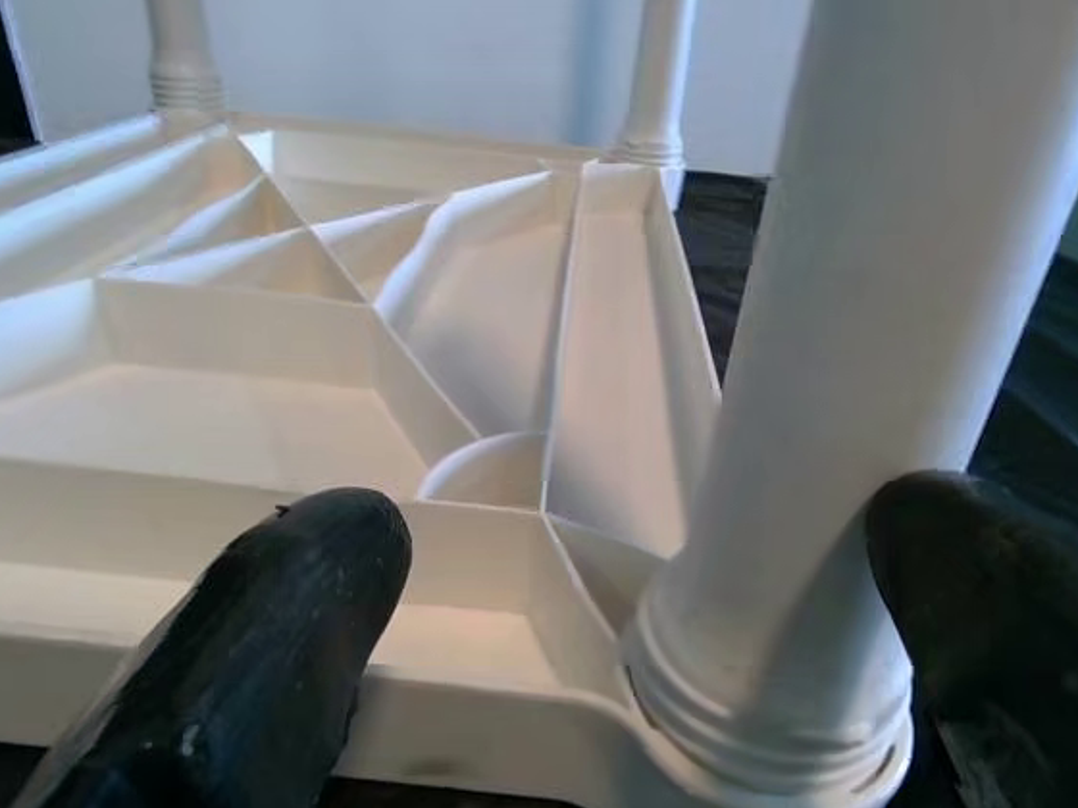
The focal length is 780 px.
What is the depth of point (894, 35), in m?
0.078
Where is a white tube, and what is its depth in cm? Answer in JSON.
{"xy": [949, 112], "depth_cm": 7.8}
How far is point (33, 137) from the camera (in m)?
0.536
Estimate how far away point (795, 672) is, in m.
0.104
